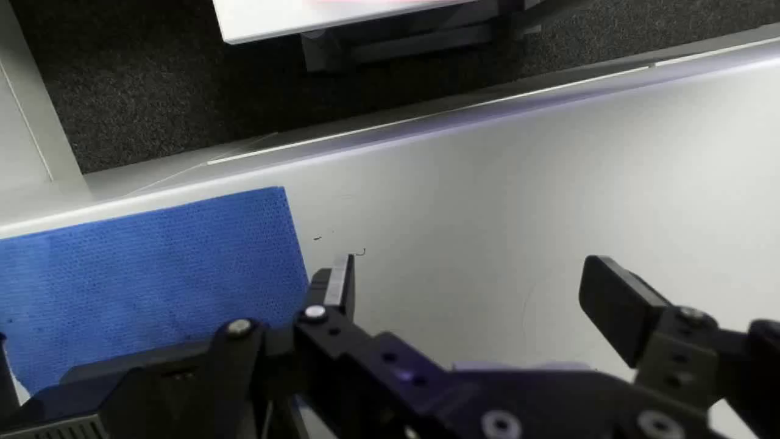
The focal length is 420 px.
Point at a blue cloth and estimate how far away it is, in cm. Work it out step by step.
Location: (152, 262)
Edges: (131, 215), (164, 346)
Apparent span = √((164 − 131)² + (346 − 215)²) = 135 px
Real span ≈ 11.3 cm
Depth = focal length × real span ÷ apparent span = 420 × 11.3 ÷ 135 = 35.2 cm
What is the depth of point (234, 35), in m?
0.430
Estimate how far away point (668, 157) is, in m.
0.317
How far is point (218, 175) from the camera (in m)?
0.325
